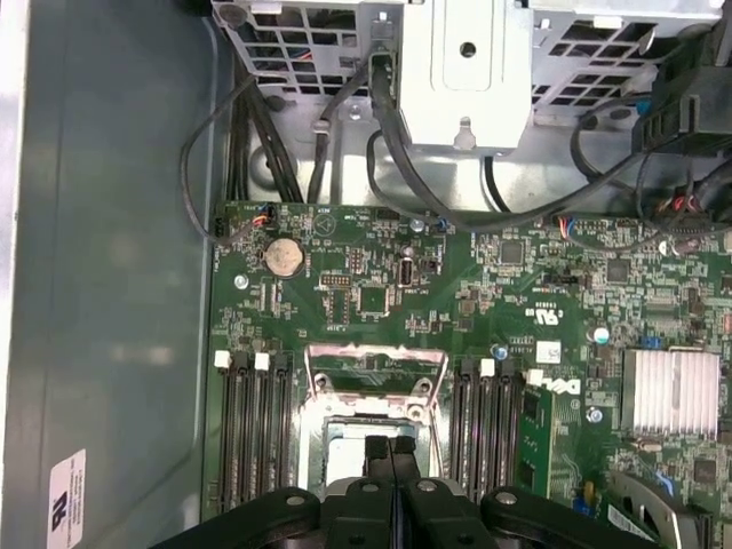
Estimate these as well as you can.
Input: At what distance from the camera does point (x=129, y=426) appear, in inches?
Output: 6.8
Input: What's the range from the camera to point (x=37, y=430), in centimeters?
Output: 12.1
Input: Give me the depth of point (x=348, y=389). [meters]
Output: 0.245
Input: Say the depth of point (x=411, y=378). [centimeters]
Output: 24.5
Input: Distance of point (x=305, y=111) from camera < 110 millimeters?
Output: no
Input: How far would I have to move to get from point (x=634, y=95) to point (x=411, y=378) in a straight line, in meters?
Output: 0.186
